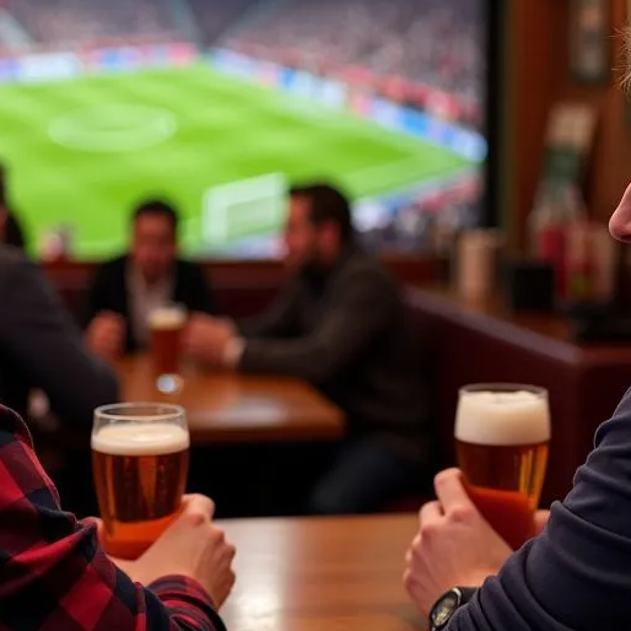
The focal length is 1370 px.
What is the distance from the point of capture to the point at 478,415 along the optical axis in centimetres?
172

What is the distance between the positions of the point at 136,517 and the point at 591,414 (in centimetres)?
248

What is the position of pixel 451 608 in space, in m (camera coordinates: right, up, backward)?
(0.15, -0.33, -1.55)

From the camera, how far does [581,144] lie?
19.1 feet

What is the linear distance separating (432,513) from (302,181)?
496 cm

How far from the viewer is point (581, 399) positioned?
392 centimetres

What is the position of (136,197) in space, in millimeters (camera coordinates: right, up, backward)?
(-847, 562, -6480)

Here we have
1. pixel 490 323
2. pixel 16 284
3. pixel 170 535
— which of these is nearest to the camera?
pixel 170 535

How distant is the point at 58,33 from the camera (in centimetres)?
637

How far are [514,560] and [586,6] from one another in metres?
4.95

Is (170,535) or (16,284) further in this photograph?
(16,284)

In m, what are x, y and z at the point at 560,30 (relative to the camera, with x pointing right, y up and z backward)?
(1.12, 1.31, -6.23)

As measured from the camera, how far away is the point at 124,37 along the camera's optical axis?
6430 millimetres

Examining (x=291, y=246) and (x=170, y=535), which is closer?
(x=170, y=535)

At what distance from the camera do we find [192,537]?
161 centimetres

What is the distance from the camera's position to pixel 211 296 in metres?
5.28

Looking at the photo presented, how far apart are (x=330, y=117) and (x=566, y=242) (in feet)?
6.22

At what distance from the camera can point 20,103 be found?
6.35m

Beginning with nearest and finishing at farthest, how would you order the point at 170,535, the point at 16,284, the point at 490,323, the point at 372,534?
1. the point at 170,535
2. the point at 372,534
3. the point at 16,284
4. the point at 490,323

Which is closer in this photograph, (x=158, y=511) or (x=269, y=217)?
(x=158, y=511)

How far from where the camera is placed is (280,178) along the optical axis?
21.6 feet

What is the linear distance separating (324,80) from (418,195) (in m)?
0.73

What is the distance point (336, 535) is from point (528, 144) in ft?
14.5
